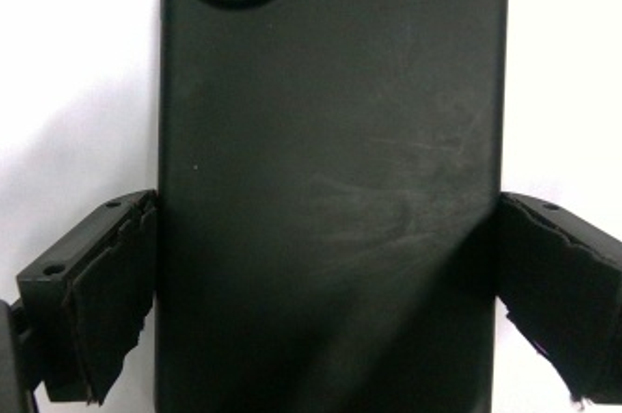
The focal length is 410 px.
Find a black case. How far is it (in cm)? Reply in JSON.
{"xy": [332, 92], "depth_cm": 8.7}
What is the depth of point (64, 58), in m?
0.10
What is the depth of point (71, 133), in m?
0.10
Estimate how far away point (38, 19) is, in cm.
9.7
